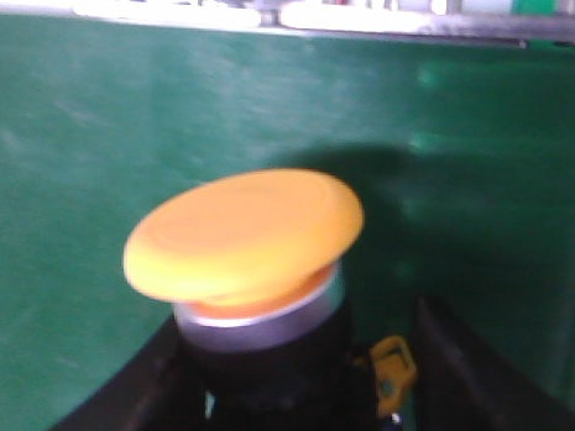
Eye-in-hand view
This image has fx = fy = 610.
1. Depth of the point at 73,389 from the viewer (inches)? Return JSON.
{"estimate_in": 6.6}
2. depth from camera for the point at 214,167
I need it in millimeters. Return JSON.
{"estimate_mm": 145}
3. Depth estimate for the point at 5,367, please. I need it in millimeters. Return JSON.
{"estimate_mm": 171}
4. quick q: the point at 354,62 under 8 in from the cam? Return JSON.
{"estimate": true}
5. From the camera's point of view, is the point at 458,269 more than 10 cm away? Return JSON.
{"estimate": true}
